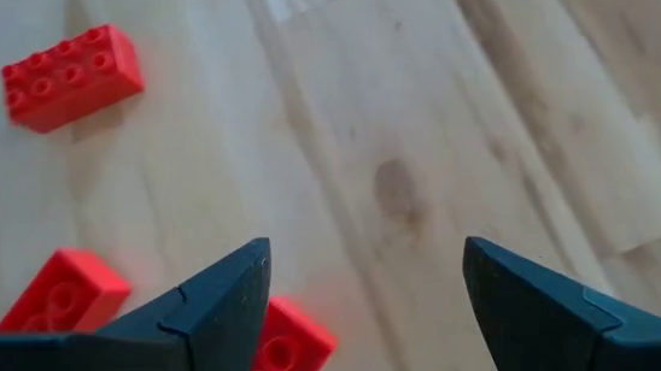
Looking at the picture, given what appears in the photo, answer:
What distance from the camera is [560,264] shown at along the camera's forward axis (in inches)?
6.28

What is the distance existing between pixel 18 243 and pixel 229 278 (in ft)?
0.61

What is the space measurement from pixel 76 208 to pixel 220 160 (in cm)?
7.9

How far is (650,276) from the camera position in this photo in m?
0.15

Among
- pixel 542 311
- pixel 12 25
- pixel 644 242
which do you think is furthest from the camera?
pixel 12 25

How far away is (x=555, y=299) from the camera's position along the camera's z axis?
0.225 ft

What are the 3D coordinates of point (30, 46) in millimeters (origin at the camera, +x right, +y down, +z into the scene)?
(-175, -81, 228)

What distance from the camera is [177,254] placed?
185 mm

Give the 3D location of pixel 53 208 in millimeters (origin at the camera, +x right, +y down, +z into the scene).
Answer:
(-143, 12, 201)

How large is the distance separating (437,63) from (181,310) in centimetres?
16.5

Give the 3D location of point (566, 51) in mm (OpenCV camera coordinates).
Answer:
(110, -63, 179)

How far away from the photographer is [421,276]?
0.17 metres

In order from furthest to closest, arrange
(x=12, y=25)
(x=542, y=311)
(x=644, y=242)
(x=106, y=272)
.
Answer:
(x=12, y=25) > (x=106, y=272) > (x=644, y=242) > (x=542, y=311)

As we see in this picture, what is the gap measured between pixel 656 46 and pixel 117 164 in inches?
10.40

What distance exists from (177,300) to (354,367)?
0.377 feet

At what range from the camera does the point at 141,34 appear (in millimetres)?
218

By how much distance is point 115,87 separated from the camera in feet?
0.65

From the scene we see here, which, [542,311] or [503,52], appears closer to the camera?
[542,311]

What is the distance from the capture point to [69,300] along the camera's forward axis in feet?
0.56

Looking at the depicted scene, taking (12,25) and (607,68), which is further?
(12,25)

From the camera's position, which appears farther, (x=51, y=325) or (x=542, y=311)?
(x=51, y=325)

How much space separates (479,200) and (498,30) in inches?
3.33

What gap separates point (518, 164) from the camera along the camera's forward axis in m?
0.17
